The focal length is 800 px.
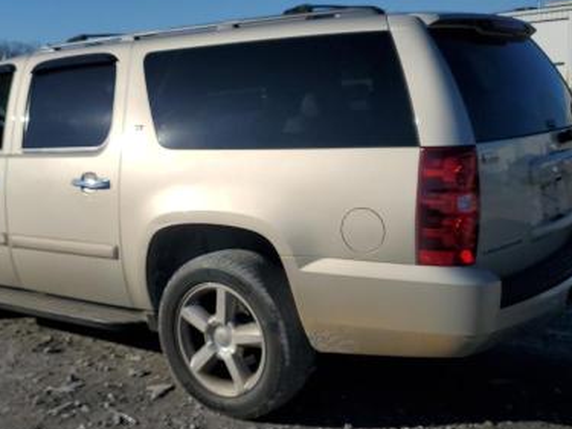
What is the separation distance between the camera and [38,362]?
187 inches

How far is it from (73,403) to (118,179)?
121cm

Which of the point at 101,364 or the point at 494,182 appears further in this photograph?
the point at 101,364

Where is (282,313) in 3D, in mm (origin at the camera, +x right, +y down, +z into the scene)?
(-15, 455, 3670)

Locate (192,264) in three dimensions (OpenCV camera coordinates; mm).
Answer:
(-459, 249, 3910)

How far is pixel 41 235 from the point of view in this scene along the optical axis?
4511 millimetres

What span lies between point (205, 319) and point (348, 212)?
99cm

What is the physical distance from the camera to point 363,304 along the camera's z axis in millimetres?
3465

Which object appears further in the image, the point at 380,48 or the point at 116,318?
the point at 116,318

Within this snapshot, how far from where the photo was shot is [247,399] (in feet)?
12.5

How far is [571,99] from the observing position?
469 cm

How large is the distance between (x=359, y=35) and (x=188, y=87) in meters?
0.95

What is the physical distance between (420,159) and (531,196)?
709 millimetres

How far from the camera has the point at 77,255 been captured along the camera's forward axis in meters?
4.37

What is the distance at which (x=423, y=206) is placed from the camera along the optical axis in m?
3.30

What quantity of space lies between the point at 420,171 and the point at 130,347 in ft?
8.31

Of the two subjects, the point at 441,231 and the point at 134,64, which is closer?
the point at 441,231

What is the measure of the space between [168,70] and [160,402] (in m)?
1.74

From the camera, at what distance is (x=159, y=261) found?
4.21 metres

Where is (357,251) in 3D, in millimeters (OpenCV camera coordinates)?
(303, 156, 3446)

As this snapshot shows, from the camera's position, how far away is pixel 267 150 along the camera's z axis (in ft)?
12.1
